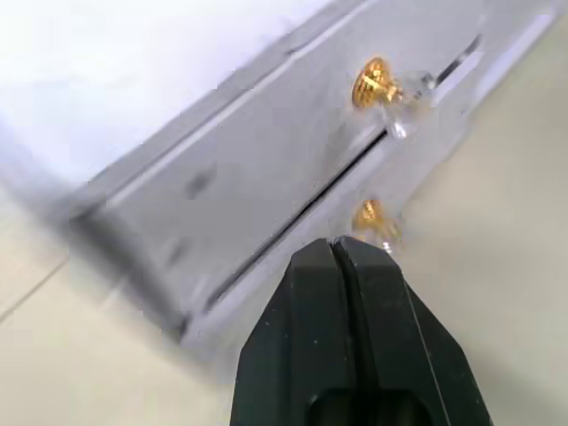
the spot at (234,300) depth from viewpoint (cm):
10.5
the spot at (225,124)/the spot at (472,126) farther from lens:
spot at (472,126)
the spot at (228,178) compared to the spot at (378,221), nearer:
spot at (228,178)
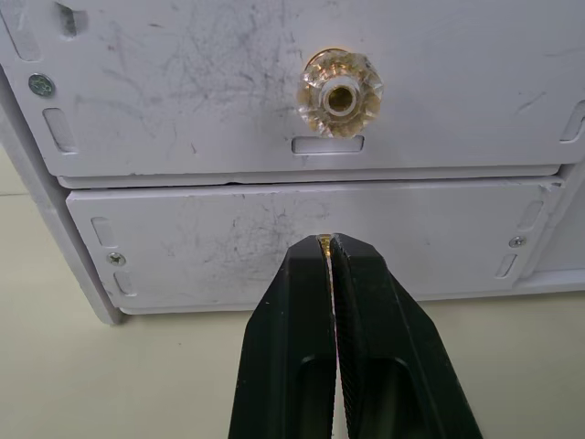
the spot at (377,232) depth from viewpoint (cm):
11.3
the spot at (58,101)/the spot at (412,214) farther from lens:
spot at (412,214)
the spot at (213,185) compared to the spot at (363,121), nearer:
spot at (363,121)
